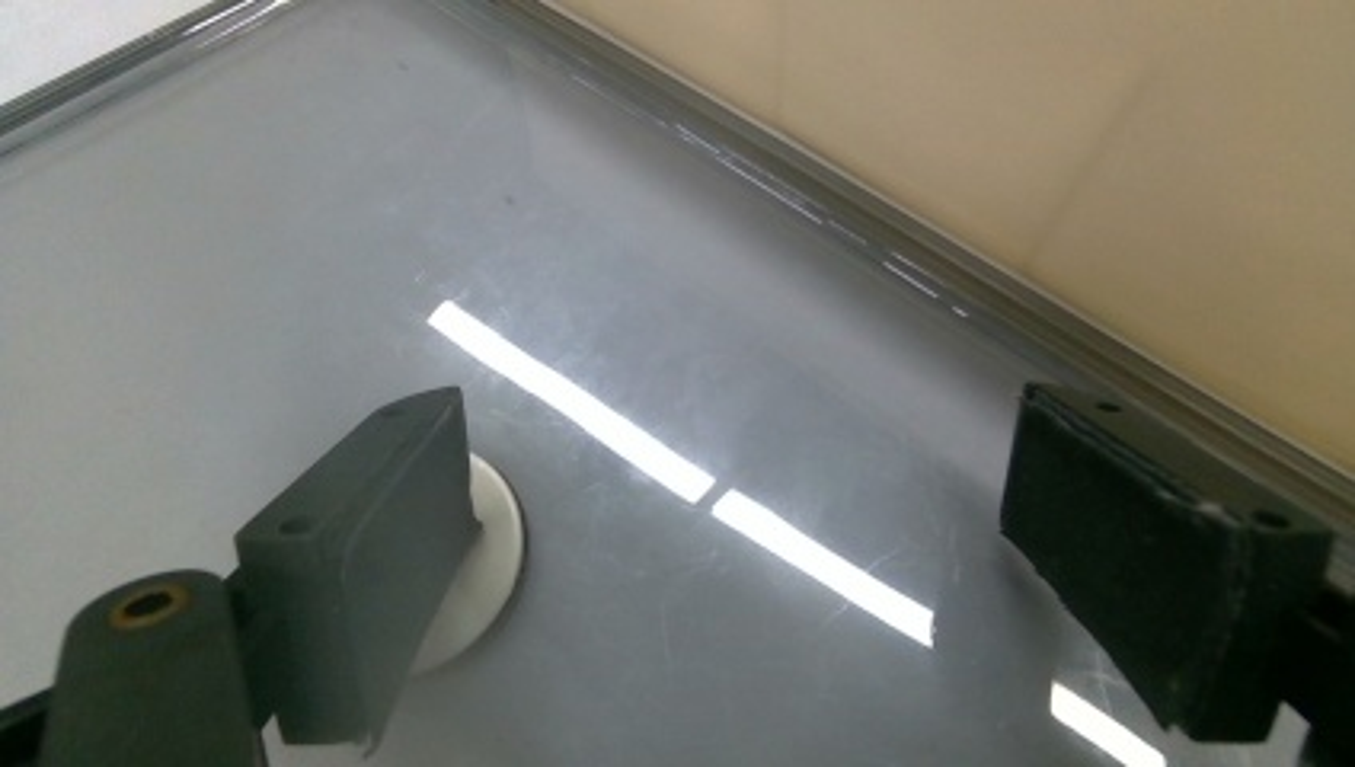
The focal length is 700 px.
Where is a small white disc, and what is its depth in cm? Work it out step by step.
Location: (487, 554)
Edge pixels: (455, 656), (505, 481)
Span in pixels = sqrt((505 - 455)^2 + (656 - 481)^2) = 182 px
True span ≈ 2.6 cm
Distance from the camera = focal length * true span / span in pixels = 700 * 2.6 / 182 = 10.0 cm
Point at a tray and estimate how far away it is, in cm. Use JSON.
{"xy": [321, 206], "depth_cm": 14.4}
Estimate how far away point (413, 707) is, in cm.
9.7
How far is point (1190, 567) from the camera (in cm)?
6.2
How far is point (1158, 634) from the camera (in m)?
0.066
